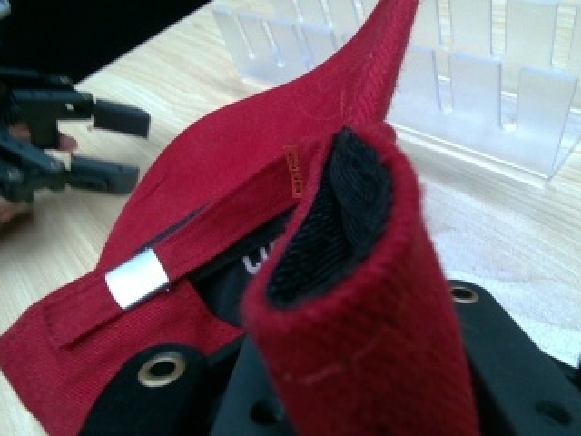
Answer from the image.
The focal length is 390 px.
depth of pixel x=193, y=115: 37.1 cm.
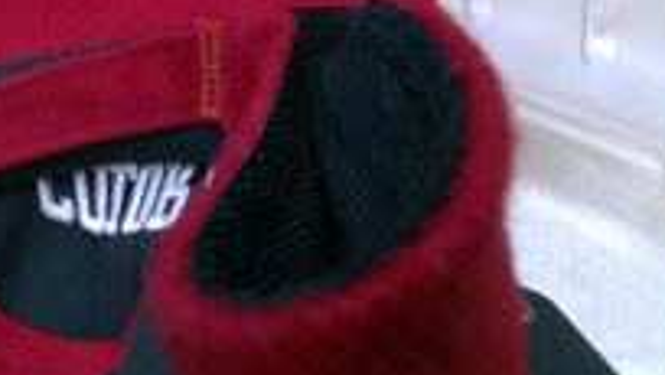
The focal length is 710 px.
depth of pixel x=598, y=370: 7.4 cm.
